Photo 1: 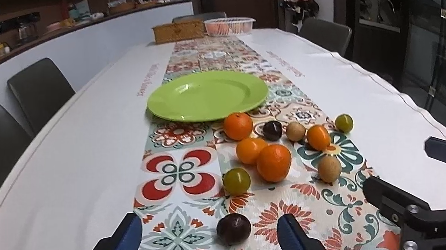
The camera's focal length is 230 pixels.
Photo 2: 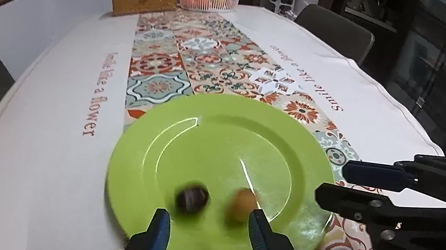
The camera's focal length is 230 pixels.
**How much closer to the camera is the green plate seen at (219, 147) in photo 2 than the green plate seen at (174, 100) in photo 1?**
17.7 cm.

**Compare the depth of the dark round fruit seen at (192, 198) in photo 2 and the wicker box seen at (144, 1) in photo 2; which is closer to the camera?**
The dark round fruit.

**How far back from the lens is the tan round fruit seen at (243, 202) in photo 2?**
17.9 cm.

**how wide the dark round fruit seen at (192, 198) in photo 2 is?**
2.7 cm.

